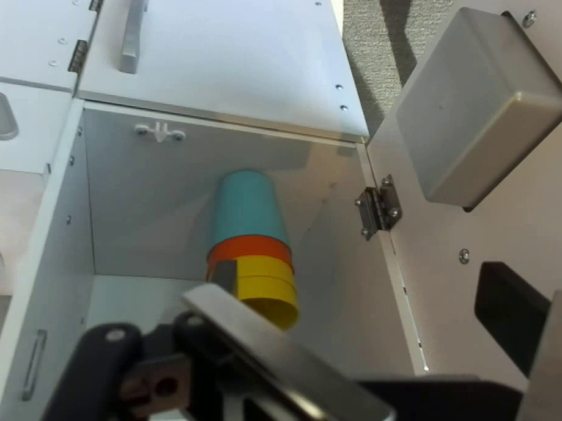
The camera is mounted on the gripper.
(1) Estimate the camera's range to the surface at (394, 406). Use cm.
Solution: Close to 7.5cm.
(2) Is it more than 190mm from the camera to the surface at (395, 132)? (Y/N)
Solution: Y
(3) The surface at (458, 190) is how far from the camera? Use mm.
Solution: It's about 280mm away.
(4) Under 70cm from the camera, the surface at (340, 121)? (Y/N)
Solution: Y
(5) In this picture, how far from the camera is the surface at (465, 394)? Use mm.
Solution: Estimated at 90mm.
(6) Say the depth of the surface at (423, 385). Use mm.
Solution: Around 92mm.
